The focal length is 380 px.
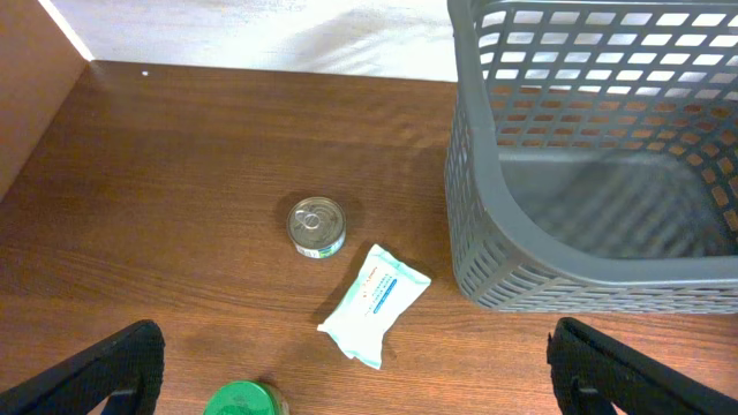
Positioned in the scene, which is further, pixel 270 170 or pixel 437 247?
pixel 270 170

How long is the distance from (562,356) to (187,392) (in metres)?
0.451

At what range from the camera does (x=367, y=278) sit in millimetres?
457

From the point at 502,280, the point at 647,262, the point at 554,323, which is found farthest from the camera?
the point at 554,323

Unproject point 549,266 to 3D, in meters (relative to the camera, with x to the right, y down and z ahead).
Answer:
(0.099, 0.032, 0.207)

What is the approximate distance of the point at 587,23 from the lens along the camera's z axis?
37.3cm

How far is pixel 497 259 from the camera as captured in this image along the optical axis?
28.7 cm

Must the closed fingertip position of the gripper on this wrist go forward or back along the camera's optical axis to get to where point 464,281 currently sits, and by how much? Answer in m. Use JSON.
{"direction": "forward", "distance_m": 0.323}

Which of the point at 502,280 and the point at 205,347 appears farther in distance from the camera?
the point at 205,347

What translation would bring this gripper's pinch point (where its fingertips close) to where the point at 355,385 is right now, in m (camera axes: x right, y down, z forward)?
(-0.015, 0.168, 0.329)

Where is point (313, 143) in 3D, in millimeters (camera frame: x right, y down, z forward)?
(-88, -101, 584)

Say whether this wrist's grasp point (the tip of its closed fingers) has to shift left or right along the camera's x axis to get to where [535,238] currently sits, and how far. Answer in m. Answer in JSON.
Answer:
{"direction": "right", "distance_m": 0.095}

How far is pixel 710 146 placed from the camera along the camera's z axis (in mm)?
492

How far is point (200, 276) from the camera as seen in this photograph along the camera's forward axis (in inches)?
18.96

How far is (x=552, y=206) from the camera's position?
511 mm

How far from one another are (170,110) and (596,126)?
25.37 inches

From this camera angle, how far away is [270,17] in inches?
22.58

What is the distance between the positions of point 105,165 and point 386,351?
1.618 ft

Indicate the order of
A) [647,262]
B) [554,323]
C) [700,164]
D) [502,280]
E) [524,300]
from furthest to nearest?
[700,164] → [554,323] → [524,300] → [502,280] → [647,262]

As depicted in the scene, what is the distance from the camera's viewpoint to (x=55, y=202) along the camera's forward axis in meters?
0.528

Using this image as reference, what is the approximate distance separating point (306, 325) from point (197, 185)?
264 mm

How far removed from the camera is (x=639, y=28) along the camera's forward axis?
0.377m

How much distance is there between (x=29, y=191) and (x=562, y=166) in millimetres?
772

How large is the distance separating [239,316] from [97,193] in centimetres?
29.1

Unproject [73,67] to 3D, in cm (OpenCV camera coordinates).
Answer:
(-50.4, -23.9, 62.9)

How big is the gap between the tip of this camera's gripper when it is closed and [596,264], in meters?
0.167

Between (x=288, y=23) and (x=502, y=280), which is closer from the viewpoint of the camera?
(x=502, y=280)
